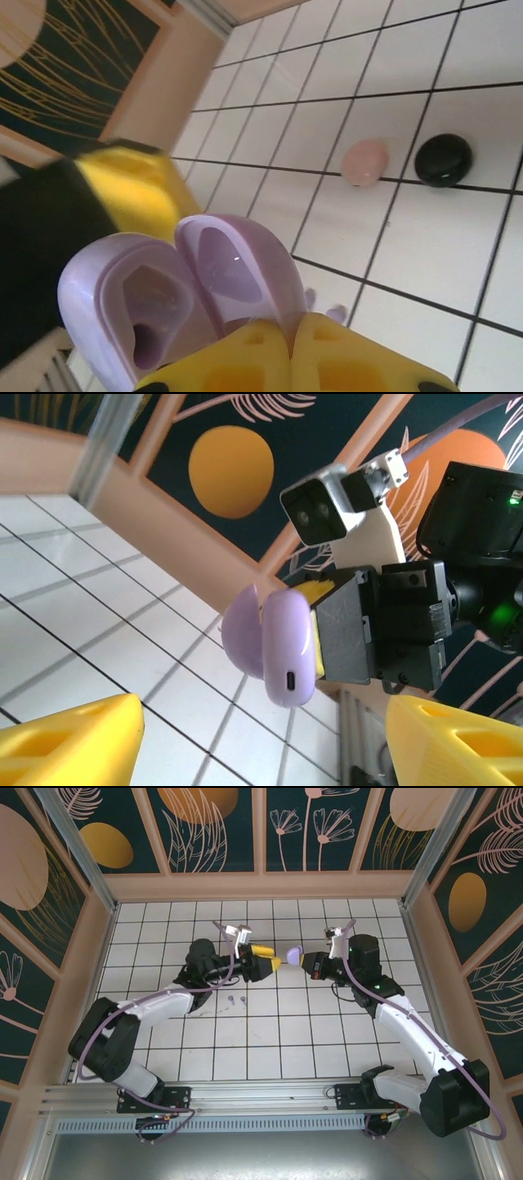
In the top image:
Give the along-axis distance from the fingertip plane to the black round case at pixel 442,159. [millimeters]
245
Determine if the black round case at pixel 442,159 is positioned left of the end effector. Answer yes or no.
no
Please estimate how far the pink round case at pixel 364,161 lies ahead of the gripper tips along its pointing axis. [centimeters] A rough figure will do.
30
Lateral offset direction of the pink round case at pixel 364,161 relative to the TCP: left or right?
right
